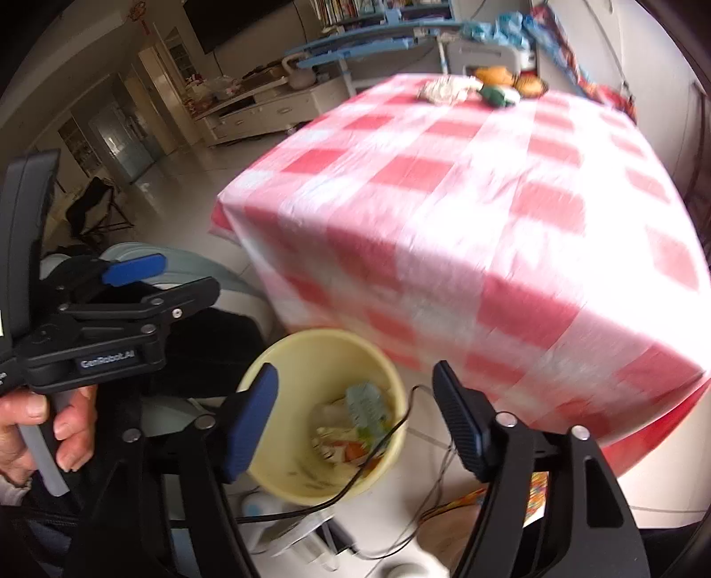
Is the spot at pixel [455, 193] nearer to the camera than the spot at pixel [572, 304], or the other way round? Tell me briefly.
The spot at pixel [572, 304] is closest.
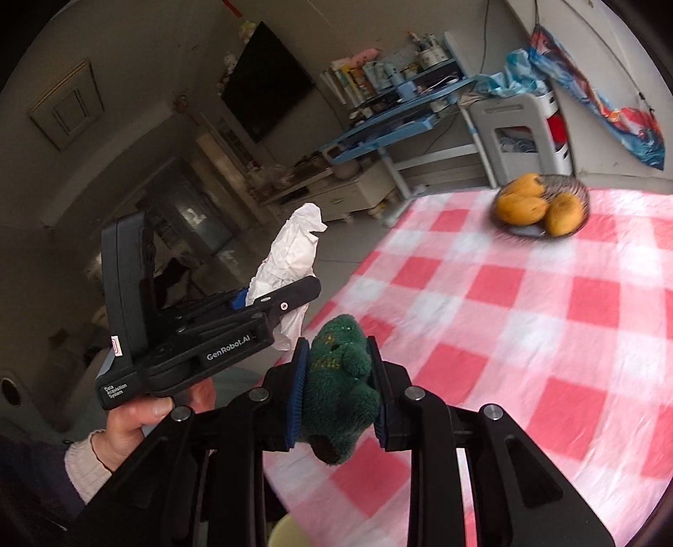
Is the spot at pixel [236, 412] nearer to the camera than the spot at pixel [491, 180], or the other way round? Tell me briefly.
The spot at pixel [236, 412] is closest.
